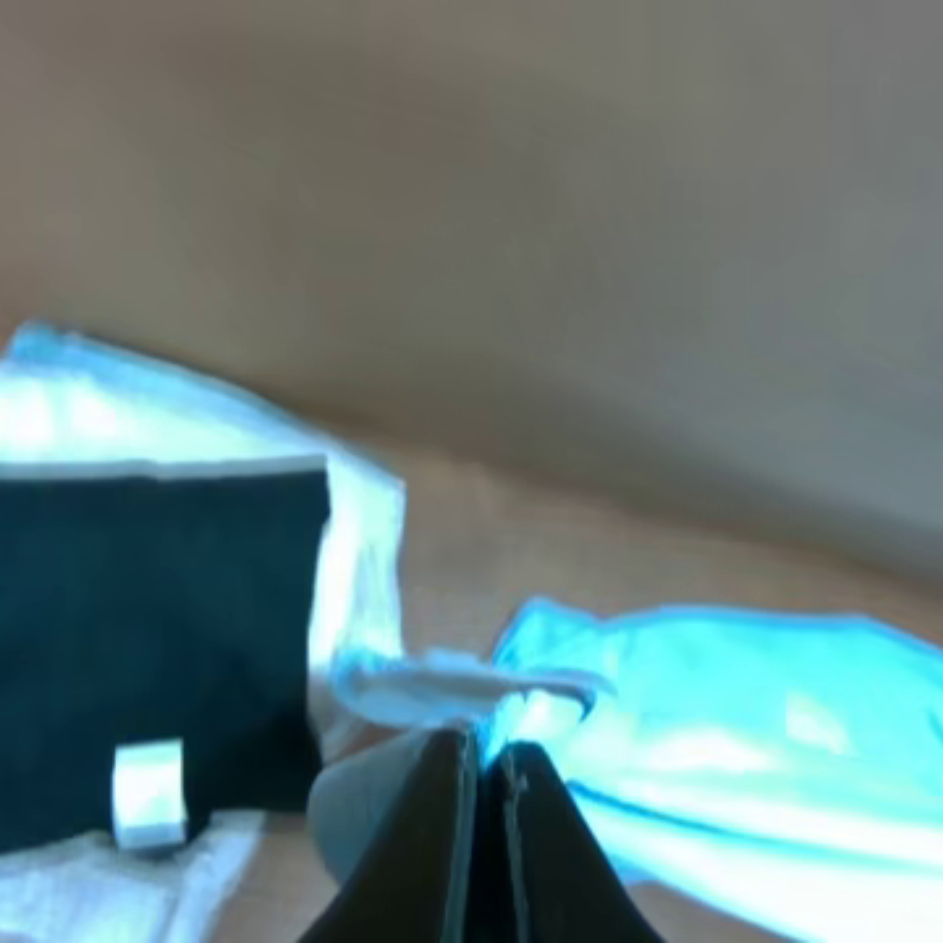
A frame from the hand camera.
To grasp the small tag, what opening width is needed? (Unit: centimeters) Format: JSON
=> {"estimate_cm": 2.7}
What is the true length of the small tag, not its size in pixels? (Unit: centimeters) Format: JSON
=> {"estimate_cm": 4.1}
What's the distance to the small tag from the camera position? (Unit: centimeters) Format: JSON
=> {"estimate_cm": 34.4}
